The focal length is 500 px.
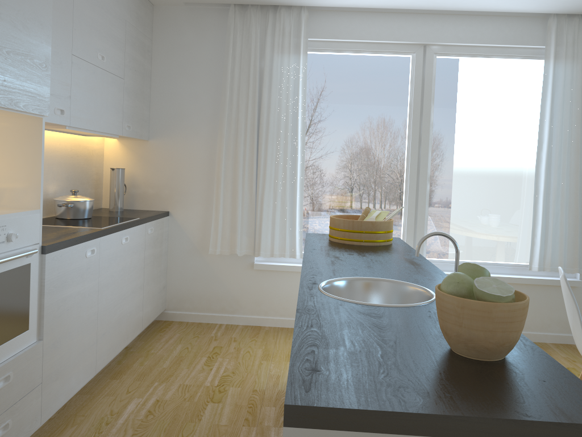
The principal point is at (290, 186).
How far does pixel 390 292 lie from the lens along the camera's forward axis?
1898mm

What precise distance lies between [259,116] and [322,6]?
1.06 metres

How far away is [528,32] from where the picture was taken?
4.16m

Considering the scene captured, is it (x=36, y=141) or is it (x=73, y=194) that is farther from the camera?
(x=73, y=194)

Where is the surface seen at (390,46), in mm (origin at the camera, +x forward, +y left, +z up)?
(4270, -847, 1185)

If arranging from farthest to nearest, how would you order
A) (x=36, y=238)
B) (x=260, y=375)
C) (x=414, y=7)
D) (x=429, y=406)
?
(x=414, y=7) → (x=260, y=375) → (x=36, y=238) → (x=429, y=406)

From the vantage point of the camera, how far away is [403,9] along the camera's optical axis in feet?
13.8

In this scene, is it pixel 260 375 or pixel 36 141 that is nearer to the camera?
pixel 36 141

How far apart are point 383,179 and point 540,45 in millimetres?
1681

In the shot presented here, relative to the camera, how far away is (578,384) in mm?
1008

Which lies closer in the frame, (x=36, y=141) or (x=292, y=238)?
(x=36, y=141)

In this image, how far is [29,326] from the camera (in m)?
2.28

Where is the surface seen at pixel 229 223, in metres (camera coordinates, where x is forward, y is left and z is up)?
(4.24, 0.52, -0.31)

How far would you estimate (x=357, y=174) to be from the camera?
4352mm

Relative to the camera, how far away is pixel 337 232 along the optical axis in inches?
114

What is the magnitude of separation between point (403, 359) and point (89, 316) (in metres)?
2.26

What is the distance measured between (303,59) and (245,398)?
2.65 m

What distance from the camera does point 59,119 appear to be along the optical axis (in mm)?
2809

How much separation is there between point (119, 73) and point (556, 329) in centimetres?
405

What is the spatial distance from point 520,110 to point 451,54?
76 centimetres

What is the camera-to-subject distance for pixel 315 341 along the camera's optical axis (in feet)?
3.92

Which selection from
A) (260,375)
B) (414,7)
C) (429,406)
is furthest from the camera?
(414,7)

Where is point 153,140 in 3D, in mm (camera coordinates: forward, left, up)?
(4332, 1182, 400)
